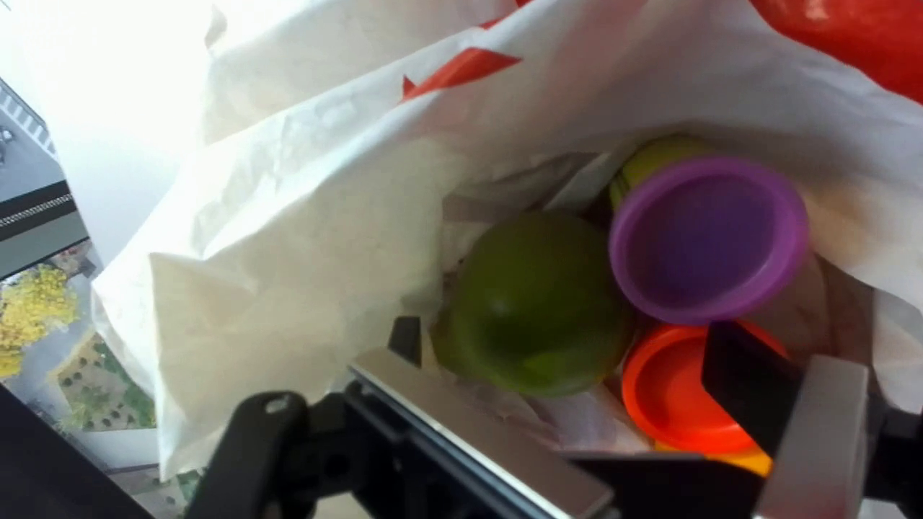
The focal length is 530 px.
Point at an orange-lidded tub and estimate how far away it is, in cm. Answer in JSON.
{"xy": [681, 393], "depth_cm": 17.3}
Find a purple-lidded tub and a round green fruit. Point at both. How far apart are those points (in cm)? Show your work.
Purple-lidded tub: at (706, 241), depth ≈ 14.3 cm
Round green fruit: at (544, 302), depth ≈ 15.8 cm
Offset in the image plane ≈ 4.5 cm
Depth offset = 15.8 - 14.3 = 1.5 cm
Distance = √(offset in the image plane² + depth offset²) = √(4.5² + 1.5²) = 4.7 cm
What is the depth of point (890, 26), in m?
0.101
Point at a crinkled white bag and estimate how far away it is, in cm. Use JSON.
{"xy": [303, 238], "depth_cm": 13.0}
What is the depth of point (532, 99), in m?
0.132
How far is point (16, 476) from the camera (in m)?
0.696
